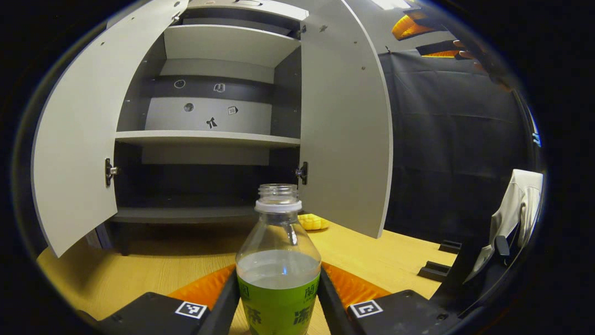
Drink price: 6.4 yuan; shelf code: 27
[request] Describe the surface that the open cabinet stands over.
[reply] It is a light, yellowish wood-toned tabletop.
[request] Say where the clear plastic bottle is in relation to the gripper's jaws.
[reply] The clear plastic bottle is between the gripper's two jaws.
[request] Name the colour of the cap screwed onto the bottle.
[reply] There's no cap on it; the bottle's mouth is open.
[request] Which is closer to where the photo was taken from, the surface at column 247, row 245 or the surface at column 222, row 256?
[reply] surface at column 247, row 245
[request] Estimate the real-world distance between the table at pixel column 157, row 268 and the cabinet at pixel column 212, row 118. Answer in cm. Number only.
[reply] 59.9
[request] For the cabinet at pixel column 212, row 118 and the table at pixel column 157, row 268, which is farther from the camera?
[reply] cabinet
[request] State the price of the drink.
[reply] The drink's price is 6.4 yuan.
